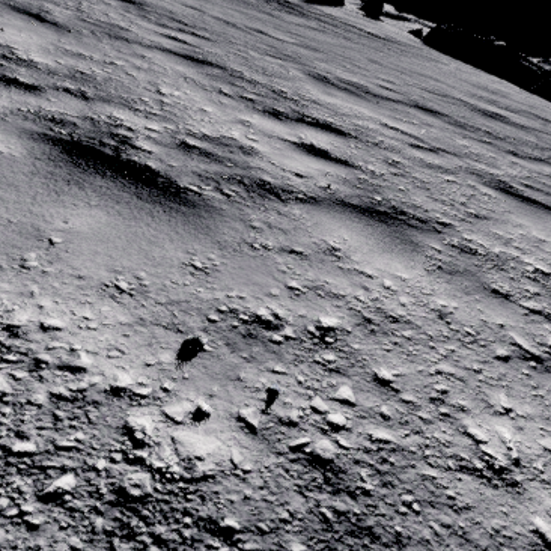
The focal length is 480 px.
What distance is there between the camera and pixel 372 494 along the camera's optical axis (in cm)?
136

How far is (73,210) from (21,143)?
0.77 metres

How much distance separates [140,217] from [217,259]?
1.53ft

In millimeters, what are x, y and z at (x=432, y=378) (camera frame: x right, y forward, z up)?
(647, 1896, -421)

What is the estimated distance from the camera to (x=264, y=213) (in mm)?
2860

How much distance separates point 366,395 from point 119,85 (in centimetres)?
372

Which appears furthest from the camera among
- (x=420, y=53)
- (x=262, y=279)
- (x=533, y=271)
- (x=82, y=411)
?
(x=420, y=53)

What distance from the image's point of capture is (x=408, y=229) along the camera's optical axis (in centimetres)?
325

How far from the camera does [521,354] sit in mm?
2223

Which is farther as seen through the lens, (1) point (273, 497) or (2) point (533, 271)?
(2) point (533, 271)

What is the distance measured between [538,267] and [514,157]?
4.18 metres

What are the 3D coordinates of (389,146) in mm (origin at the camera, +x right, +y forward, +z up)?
(1257, 5199, 1397)

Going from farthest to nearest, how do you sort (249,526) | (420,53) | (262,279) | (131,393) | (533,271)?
(420,53) → (533,271) → (262,279) → (131,393) → (249,526)

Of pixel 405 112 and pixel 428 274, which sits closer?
pixel 428 274

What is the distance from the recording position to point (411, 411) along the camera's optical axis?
5.58ft

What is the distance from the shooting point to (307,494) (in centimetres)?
132

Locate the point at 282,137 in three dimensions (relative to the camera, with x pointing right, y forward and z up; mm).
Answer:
(82, 4341, 1218)

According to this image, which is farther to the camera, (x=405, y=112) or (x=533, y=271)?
(x=405, y=112)

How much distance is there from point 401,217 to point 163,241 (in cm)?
183

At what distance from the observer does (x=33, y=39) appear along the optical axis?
486 cm

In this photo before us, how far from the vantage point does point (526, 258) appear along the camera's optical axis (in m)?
3.38

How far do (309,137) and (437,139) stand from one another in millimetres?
2623

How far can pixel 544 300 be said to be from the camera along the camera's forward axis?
9.28ft
